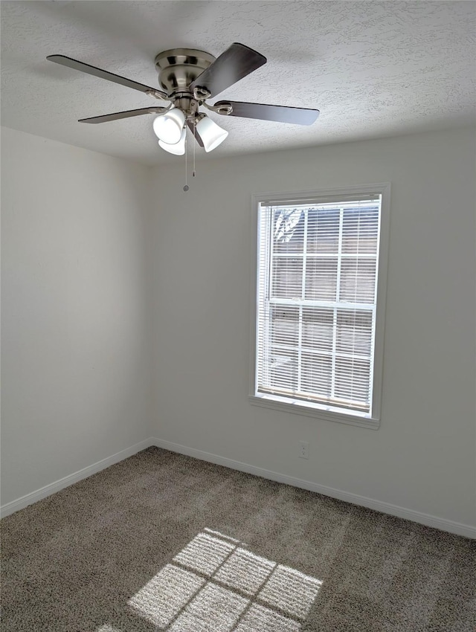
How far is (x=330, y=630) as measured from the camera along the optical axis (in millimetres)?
1964

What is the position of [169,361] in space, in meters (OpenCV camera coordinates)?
(-0.61, 0.40, 3.81)

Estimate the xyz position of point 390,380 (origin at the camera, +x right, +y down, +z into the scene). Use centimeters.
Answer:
(100, 42, 283)

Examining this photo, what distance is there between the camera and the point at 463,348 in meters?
2.58

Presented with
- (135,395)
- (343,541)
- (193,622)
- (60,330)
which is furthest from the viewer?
(135,395)

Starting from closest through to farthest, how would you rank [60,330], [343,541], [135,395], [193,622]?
[193,622] → [343,541] → [60,330] → [135,395]

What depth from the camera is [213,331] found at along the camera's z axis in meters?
3.54

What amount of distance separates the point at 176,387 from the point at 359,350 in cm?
165

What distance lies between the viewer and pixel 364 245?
9.40 feet

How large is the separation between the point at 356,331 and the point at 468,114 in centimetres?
141

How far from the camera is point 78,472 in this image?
129 inches

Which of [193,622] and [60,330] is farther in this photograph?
[60,330]

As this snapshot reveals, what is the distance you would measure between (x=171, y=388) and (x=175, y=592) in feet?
6.00

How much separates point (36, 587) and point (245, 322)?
2.07 meters

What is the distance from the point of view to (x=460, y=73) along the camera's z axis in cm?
177

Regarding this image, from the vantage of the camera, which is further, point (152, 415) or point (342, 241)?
point (152, 415)

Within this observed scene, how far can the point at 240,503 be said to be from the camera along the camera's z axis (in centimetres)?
300

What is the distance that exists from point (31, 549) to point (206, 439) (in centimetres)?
152

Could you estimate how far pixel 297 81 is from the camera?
1.90m

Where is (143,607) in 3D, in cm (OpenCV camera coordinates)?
(-45, 140, 207)

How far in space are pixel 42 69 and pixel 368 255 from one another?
2.07 metres

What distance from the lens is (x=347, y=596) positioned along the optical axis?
217 cm

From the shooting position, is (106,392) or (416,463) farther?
(106,392)
